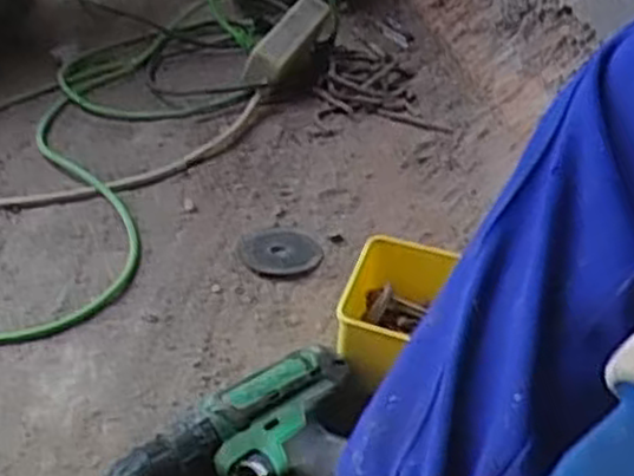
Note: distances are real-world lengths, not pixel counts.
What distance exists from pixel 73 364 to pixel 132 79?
502 mm

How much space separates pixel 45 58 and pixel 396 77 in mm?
470

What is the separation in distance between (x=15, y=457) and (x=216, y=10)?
2.418ft

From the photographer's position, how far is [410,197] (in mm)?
934

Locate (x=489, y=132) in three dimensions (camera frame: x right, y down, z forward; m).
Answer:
(0.186, -0.114, 1.003)

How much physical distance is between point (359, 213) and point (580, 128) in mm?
450

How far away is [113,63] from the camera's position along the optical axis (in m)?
1.15

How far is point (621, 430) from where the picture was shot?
0.32 m

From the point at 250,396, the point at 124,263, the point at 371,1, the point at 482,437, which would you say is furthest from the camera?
the point at 371,1

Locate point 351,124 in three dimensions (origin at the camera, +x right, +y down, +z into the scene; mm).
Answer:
(39, -131, 1069)

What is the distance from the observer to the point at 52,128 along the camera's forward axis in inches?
39.94

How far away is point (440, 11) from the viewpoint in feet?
3.95

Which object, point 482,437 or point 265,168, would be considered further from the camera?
point 265,168

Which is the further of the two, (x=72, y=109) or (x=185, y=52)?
(x=185, y=52)

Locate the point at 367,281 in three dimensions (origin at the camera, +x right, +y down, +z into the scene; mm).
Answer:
(40, 35, 734)

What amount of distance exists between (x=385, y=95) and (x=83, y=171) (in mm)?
385

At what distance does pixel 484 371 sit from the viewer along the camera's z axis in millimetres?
433

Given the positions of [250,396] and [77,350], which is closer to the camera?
[250,396]

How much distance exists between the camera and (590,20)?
2.708ft

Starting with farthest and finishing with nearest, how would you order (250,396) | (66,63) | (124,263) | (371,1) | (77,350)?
(371,1) > (66,63) > (124,263) > (77,350) > (250,396)

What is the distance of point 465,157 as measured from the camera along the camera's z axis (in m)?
0.99

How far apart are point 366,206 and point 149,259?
0.746 feet

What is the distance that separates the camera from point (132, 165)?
3.155 feet
